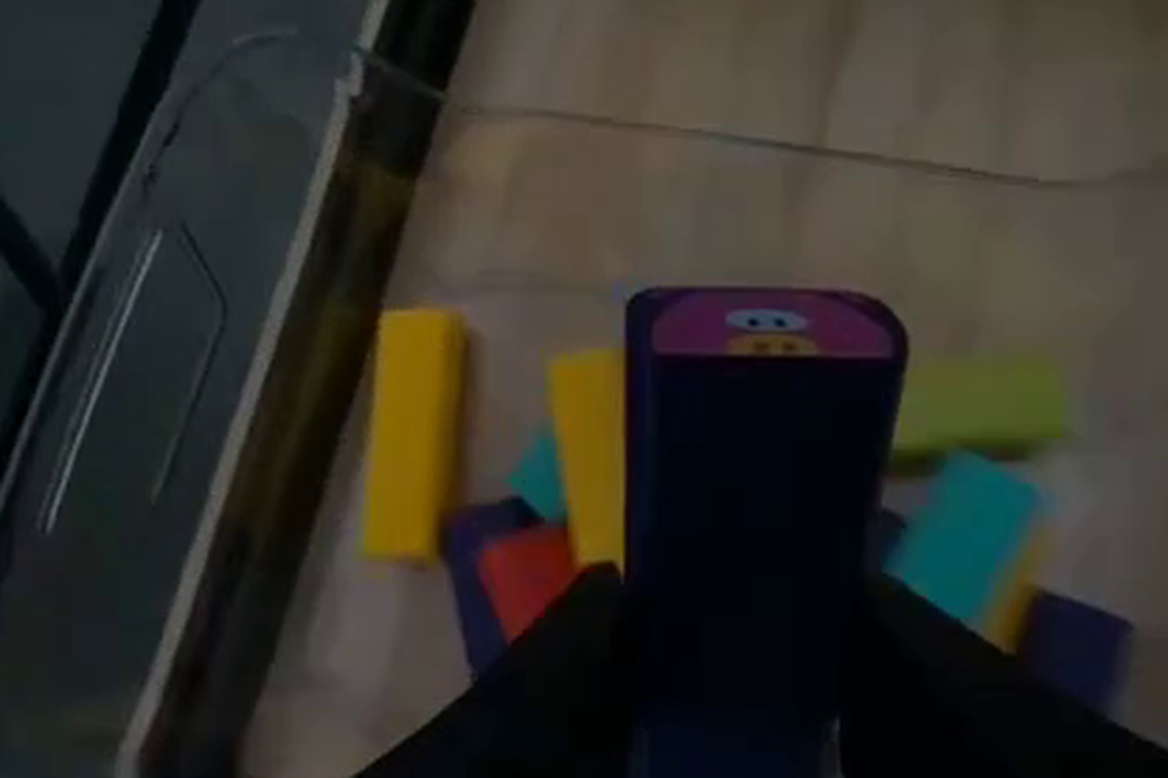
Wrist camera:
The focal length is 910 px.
[request] The yellow block located at (416, 391) — how wide is it in reality in centimetres?
[reply] 2.6
[request] what is distance of the small red block located at (523, 563) to the camera
Use centimetres.
[reply] 23.9
[request] Please tell me how long the yellow block located at (416, 391) is. Use centimetres.
[reply] 7.3
[request] Let me know the depth of the blue block located at (1079, 636). Use centimetres.
[reply] 21.5
